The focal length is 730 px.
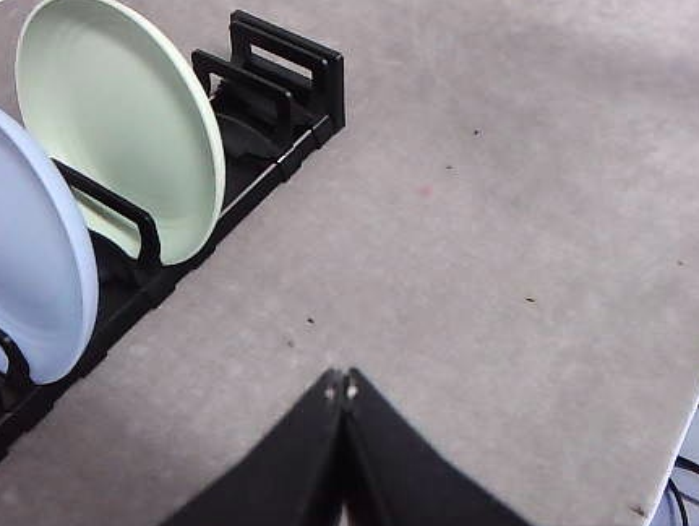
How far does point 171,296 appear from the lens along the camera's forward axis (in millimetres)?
562

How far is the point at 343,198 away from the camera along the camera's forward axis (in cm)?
62.0

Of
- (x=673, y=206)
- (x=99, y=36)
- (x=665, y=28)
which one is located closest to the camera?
(x=99, y=36)

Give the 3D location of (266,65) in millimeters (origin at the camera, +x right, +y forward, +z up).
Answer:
(-75, 665, 180)

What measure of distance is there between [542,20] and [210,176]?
0.444 m

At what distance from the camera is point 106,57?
51.6cm

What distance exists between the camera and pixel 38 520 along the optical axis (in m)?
0.458

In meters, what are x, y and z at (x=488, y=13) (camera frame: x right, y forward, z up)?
(0.148, 0.779, 0.265)

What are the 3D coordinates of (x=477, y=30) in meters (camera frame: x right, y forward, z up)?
(0.133, 0.761, 0.242)

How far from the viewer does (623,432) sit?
48.8cm

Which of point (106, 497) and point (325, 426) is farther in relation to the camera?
point (106, 497)

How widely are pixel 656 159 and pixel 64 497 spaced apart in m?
0.533

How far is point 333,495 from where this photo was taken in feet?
0.377

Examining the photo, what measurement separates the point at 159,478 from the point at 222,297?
0.143 m

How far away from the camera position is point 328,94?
0.634 m

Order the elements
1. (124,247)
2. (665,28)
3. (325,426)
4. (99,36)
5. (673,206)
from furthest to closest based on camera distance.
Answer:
(665,28), (673,206), (124,247), (99,36), (325,426)

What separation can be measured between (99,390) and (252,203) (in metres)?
0.192

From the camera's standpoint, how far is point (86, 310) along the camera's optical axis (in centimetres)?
43.5

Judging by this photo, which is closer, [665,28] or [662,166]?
[662,166]

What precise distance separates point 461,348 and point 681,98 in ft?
1.166

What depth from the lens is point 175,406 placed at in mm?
504

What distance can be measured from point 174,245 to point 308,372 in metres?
0.137

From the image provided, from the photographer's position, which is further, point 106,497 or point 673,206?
point 673,206
